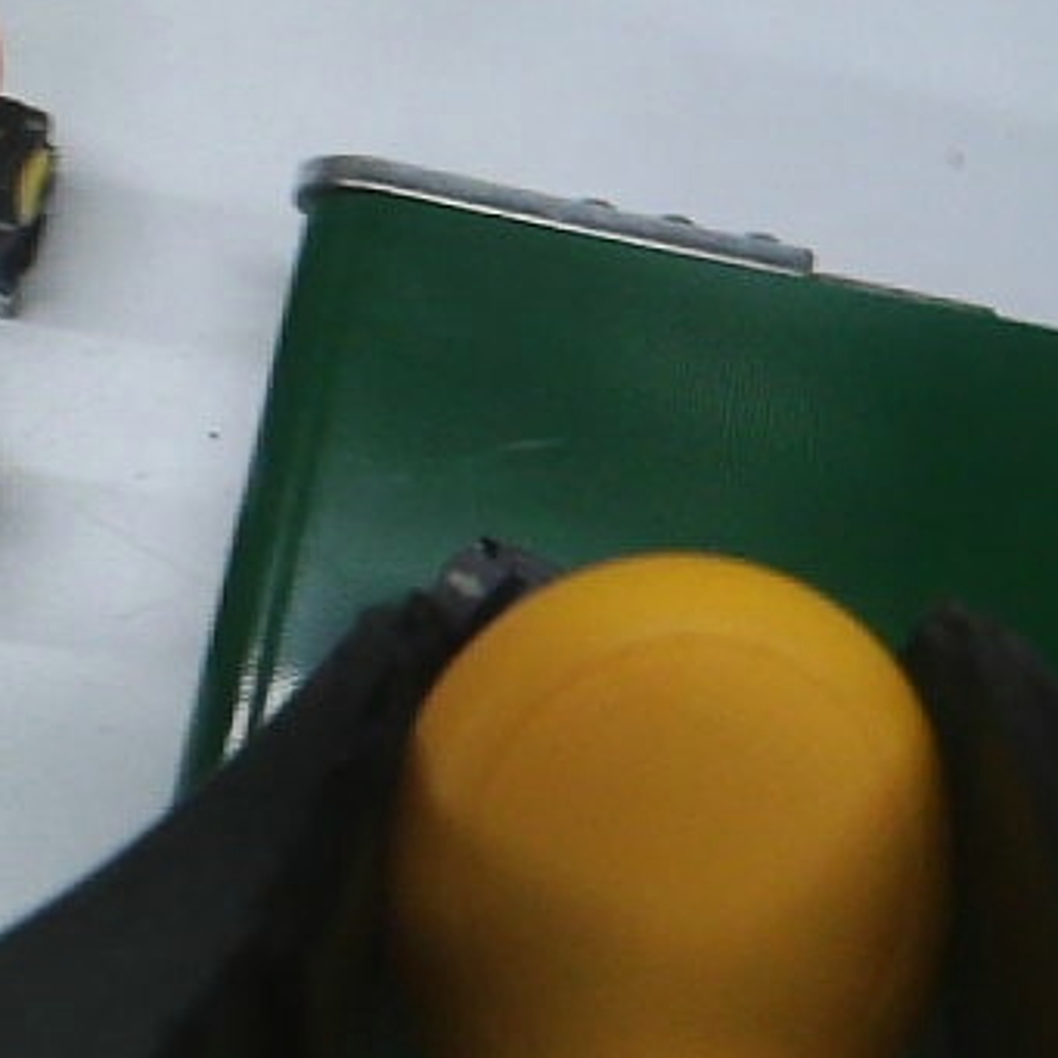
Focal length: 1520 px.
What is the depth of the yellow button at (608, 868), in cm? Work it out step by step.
Physical size ≈ 3.8 cm
Endpoints: (392, 868), (944, 868)
Size in the image = 944 − 392 = 552 px
Depth = focal length × physical size / size in the image = 1520 × 3.8 / 552 = 10.5 cm
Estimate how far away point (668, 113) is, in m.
0.323
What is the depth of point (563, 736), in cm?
10.1
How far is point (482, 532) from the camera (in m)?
0.221
